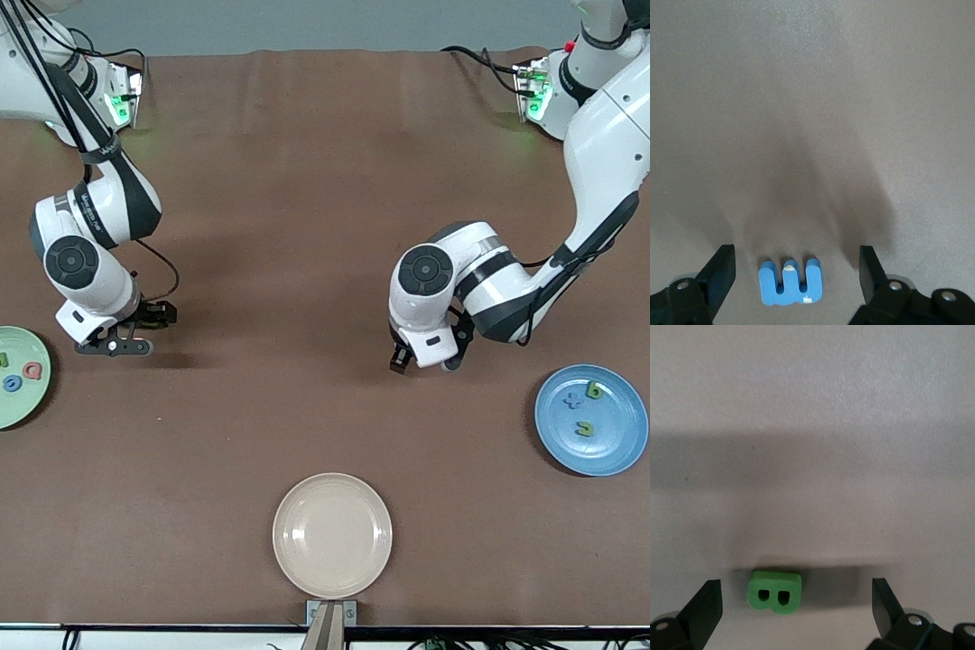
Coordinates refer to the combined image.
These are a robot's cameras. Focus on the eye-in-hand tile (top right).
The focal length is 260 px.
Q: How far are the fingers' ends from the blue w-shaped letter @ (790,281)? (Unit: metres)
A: 0.014 m.
